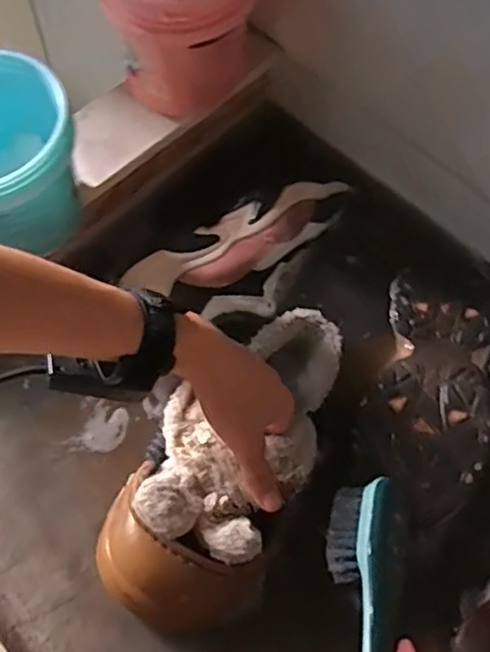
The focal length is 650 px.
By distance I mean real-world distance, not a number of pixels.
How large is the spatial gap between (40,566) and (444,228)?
46.2 cm

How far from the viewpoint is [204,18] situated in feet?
1.580

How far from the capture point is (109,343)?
1.161 feet

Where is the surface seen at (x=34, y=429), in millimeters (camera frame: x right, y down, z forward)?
(-172, 83, 516)

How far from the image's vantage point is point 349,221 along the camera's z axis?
2.021 ft

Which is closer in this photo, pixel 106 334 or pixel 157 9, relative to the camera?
pixel 106 334

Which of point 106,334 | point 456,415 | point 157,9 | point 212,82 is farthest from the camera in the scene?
point 212,82

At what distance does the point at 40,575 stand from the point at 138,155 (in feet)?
1.129

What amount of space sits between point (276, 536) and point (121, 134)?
0.356 meters

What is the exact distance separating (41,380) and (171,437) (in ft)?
0.491

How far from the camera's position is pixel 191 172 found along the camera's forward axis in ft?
2.093

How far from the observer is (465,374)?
1.775 feet

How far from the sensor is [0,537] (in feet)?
1.504

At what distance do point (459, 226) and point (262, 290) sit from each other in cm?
20.5

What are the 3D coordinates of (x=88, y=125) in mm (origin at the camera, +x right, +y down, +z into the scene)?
(-140, -178, 563)

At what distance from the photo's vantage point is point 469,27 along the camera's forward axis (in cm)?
54.4

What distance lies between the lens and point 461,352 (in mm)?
554

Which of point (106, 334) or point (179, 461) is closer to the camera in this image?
point (106, 334)

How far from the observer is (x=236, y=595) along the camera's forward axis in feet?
1.583

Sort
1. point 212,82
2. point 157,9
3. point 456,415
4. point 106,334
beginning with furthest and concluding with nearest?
point 212,82 → point 456,415 → point 157,9 → point 106,334

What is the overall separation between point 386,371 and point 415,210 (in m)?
0.178

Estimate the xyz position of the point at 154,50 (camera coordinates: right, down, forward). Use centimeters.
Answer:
(-7.2, -21.6, 50.1)

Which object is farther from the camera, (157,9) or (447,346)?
(447,346)
